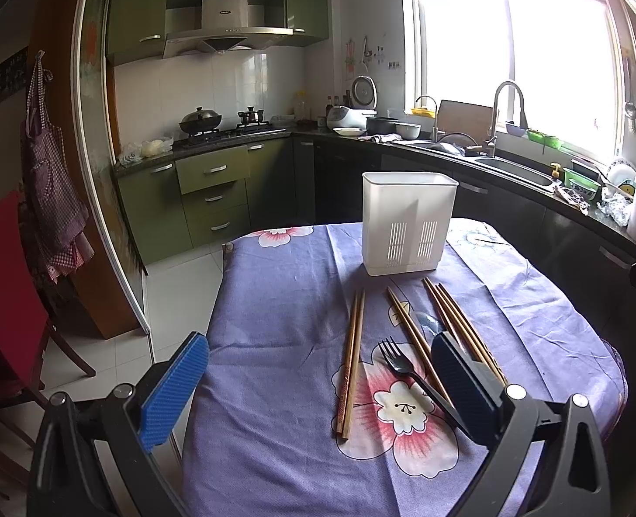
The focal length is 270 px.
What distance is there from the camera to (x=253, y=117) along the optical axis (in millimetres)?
1852

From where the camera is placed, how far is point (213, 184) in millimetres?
1590

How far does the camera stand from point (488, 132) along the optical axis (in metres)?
1.127

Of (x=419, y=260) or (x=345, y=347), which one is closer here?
(x=345, y=347)

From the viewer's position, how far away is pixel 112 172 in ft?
4.200

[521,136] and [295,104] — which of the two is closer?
[521,136]

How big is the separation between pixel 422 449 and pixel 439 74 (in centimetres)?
198.9

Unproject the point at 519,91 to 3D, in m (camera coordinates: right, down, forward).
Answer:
(0.882, -0.738, 0.753)

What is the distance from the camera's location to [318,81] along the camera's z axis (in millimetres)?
2042

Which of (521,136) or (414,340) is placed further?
(521,136)

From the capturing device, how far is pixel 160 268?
5.748ft

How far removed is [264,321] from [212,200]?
1.596 metres

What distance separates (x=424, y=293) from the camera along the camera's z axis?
1.294 feet

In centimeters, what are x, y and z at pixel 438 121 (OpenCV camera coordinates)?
(73.1, -83.0, 136.0)

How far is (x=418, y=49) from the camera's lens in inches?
53.98

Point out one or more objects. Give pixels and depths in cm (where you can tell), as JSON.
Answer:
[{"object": "white slotted utensil holder", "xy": [407, 223], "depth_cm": 38.6}, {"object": "black plastic fork", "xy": [401, 366], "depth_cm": 28.6}, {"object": "tiled floor", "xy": [176, 289], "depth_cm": 157.1}, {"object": "red chair", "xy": [1, 289]}, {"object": "purple flowered cloth", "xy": [277, 324], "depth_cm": 35.2}]

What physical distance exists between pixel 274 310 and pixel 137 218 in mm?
1611

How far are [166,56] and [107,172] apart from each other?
108.2 cm
